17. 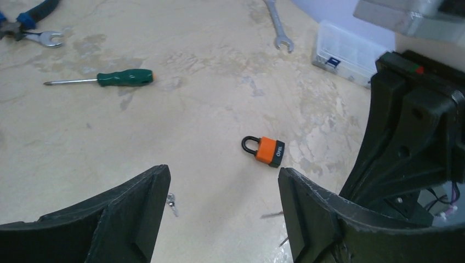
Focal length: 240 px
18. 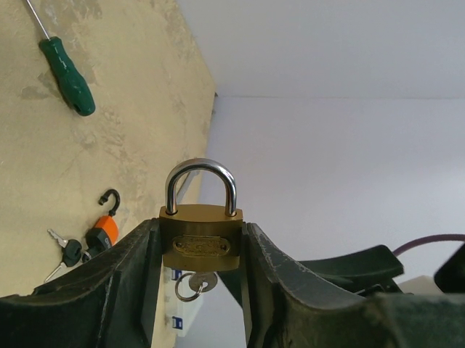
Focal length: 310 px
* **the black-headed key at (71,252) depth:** 35.9cm
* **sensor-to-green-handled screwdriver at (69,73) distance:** 32.2cm
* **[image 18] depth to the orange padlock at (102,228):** 40.1cm
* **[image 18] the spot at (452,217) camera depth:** 74.8cm
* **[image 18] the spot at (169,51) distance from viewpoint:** 59.4cm
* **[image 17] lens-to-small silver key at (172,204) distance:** 33.2cm
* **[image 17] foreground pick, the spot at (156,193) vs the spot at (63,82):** the spot at (156,193)
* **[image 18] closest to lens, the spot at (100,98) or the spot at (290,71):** the spot at (100,98)
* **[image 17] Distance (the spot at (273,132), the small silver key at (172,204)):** 22.1cm
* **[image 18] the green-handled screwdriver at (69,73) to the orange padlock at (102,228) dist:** 19.6cm
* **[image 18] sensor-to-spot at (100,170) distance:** 41.8cm
